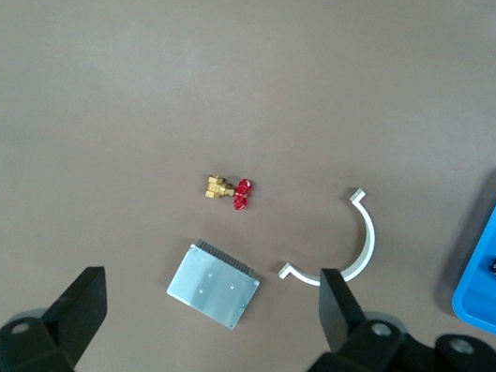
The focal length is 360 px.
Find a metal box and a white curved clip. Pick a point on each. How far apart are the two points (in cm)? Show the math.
Metal box: at (215, 283), depth ~ 60.4 cm
White curved clip: at (360, 263), depth ~ 59.4 cm
Difference in the image plane ~ 24.2 cm
Depth difference = 60.4 - 59.4 = 1.0 cm
Distance = sqrt(difference in the image plane**2 + depth difference**2) = sqrt(24.2**2 + 1.0**2) = 24.2 cm
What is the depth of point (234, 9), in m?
0.605
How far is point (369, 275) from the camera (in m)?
0.615
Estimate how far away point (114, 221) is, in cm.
65.4
